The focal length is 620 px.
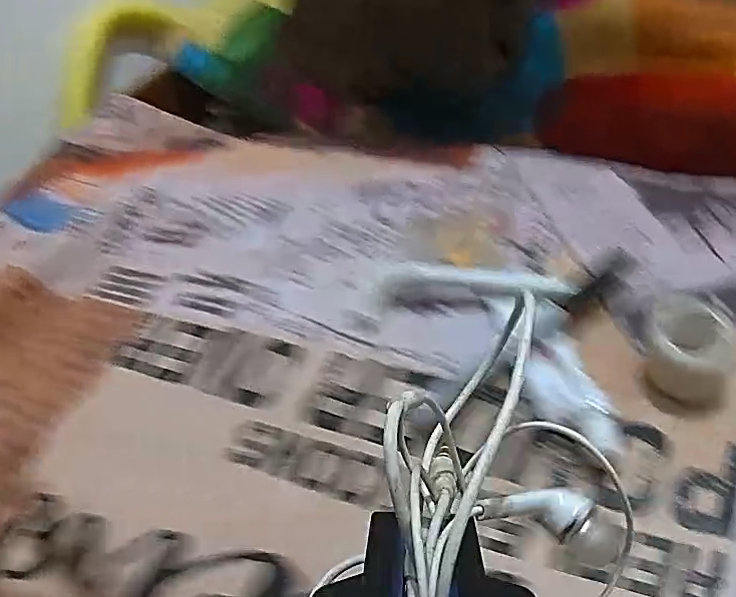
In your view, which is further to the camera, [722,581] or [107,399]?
[107,399]

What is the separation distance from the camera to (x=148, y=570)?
23.6 centimetres

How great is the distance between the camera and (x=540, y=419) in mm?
237

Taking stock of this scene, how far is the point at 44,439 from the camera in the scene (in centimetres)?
31.1

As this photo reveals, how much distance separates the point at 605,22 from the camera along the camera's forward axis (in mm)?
394

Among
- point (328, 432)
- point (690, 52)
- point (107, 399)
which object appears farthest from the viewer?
point (690, 52)

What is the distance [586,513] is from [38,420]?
0.301 meters

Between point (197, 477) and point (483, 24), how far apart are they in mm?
315

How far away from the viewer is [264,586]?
21.8 centimetres

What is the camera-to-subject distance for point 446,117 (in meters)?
0.491

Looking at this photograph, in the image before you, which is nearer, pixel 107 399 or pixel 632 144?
pixel 107 399

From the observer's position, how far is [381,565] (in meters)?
0.093

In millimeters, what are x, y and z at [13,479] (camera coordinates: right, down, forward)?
(-203, 95, 297)

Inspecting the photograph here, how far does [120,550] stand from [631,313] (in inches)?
10.17

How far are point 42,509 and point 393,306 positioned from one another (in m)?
0.213

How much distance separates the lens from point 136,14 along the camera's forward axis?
4.045 ft

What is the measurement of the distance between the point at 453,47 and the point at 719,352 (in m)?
0.260

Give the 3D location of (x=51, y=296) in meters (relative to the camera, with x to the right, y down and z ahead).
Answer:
(-0.233, -0.007, 0.414)

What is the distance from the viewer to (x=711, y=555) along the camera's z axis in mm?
179

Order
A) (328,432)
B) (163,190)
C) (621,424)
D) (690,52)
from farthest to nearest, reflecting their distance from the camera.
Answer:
(163,190)
(690,52)
(328,432)
(621,424)

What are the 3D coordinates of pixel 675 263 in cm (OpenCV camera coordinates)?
(15.2, -2.1, 28.2)

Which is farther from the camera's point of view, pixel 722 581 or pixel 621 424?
pixel 621 424

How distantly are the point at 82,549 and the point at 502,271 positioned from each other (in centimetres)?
24.8
